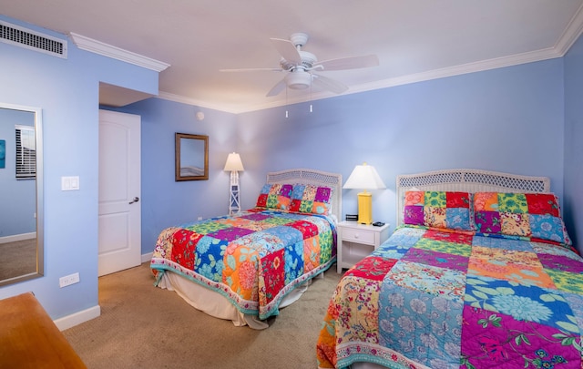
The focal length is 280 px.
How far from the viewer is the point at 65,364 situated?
30.0 inches

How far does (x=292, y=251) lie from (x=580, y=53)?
9.76 ft

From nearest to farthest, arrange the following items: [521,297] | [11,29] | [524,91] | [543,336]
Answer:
[543,336], [521,297], [11,29], [524,91]

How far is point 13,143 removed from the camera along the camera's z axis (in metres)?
2.14

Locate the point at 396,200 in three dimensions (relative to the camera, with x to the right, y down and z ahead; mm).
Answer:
(1345, 210, 3531)

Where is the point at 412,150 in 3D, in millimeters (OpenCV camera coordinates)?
(1515, -423, 3467)

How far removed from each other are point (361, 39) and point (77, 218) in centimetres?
301

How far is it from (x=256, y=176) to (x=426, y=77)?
10.2 ft

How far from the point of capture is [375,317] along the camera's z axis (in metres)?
1.55

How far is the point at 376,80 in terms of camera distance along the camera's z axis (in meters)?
3.61

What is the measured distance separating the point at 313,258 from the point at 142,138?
296 centimetres

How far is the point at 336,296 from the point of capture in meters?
1.72

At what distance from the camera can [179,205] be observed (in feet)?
14.8

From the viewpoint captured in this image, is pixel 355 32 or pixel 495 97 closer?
pixel 355 32

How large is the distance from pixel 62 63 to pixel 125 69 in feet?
1.71

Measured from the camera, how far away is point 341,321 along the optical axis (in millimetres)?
1653

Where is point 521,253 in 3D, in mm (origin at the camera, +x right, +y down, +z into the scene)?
(1721, 518, 2066)

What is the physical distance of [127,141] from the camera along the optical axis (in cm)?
377

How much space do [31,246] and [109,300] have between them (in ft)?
3.14

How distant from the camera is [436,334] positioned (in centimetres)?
137

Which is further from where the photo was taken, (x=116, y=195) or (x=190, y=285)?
(x=116, y=195)

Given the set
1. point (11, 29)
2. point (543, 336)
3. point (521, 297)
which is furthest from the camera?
point (11, 29)

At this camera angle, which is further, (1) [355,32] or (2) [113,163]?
(2) [113,163]
